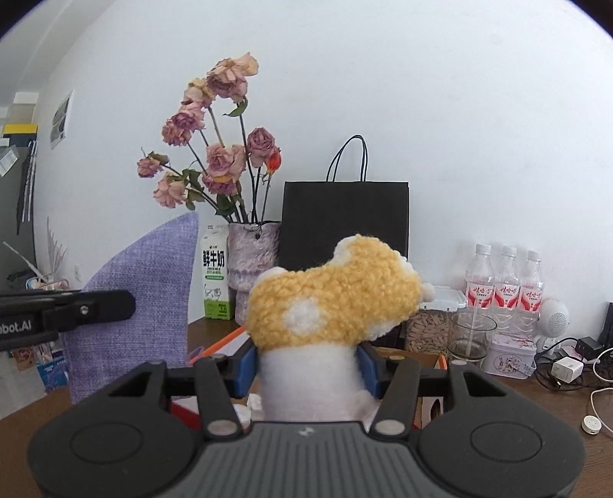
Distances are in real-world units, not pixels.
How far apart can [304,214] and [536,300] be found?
0.52 m

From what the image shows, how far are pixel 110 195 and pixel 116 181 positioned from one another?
0.243 ft

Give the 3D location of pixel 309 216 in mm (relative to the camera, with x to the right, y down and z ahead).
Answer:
(3, -117, 546)

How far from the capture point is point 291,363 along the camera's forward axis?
0.12 m

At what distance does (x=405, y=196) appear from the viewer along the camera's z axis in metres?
0.45

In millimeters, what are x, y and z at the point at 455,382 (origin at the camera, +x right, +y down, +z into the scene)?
(44, 31, 73)

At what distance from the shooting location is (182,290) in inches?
7.38

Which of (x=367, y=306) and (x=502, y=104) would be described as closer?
(x=367, y=306)

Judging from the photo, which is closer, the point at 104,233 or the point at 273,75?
the point at 273,75

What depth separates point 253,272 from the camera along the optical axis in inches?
23.60

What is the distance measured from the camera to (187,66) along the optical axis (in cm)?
70.3

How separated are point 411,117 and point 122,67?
128.4 centimetres

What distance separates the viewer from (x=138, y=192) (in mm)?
876

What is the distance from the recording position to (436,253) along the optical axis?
0.56 meters

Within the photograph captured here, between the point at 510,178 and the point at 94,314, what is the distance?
2.240 ft

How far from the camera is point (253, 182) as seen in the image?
530mm

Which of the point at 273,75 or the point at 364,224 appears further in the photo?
the point at 273,75
